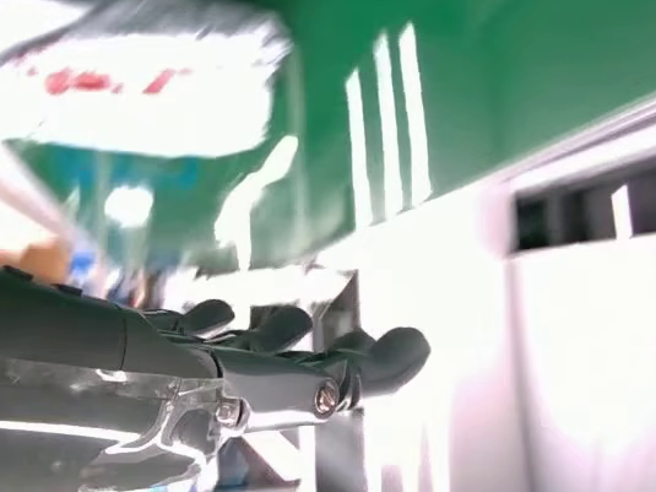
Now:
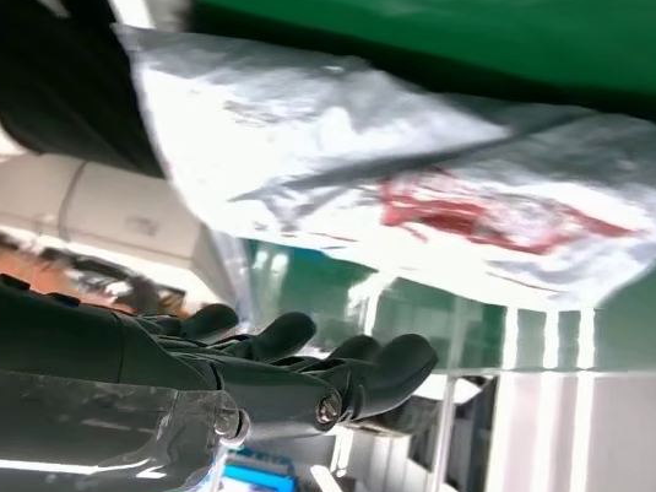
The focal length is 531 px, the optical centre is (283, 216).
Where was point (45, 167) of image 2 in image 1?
out of view
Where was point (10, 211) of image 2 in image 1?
out of view
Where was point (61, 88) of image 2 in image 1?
out of view
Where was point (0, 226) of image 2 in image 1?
out of view
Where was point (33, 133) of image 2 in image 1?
out of view
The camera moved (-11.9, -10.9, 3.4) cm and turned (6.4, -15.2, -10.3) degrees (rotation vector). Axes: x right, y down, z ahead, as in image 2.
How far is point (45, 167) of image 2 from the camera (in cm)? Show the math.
In image 1: out of view, so can't triangulate
Depth by eye ≈ 111.8 cm
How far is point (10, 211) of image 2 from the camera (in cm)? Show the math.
In image 1: out of view, so can't triangulate
Depth by eye ≈ 109.9 cm
